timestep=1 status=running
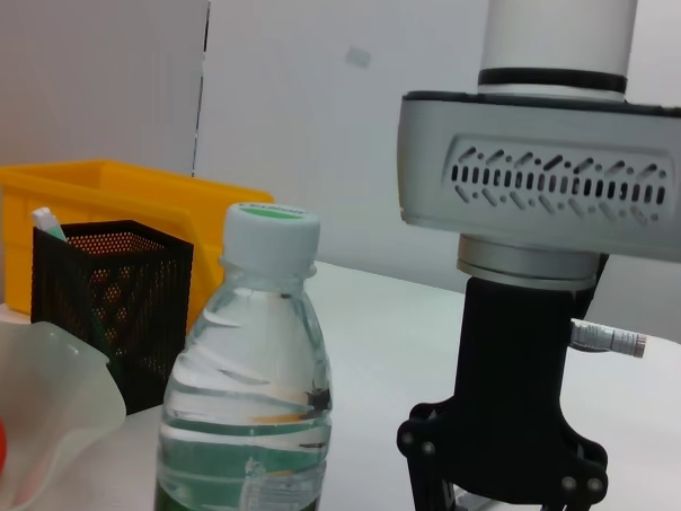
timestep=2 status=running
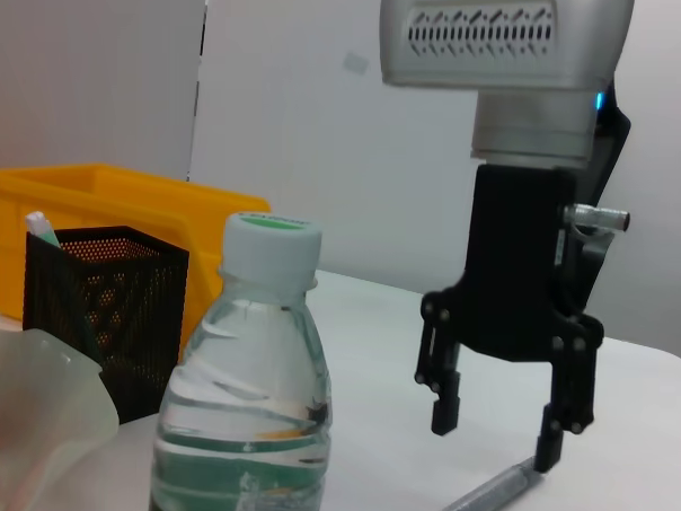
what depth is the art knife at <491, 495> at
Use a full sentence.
The art knife at <491, 495> has a depth from the camera of 39.1cm.
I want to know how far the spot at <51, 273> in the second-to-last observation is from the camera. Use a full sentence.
In camera coordinates, the spot at <51, 273> in the second-to-last observation has a depth of 41.8cm.
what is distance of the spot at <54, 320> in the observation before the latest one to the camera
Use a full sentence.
From the lens, the spot at <54, 320> in the observation before the latest one is about 42.5cm away.
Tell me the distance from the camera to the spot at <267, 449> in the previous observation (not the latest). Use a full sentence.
Measured from the camera, the spot at <267, 449> in the previous observation (not the latest) is 21.8cm away.
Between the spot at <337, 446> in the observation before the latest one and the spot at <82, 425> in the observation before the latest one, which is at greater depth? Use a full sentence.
Comparing the spot at <337, 446> in the observation before the latest one with the spot at <82, 425> in the observation before the latest one, the object at greater depth is the spot at <337, 446> in the observation before the latest one.
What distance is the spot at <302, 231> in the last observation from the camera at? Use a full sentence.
From where the picture was taken, the spot at <302, 231> in the last observation is about 21.3cm away.
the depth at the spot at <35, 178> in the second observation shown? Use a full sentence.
The camera sees the spot at <35, 178> in the second observation shown at a depth of 57.1cm.
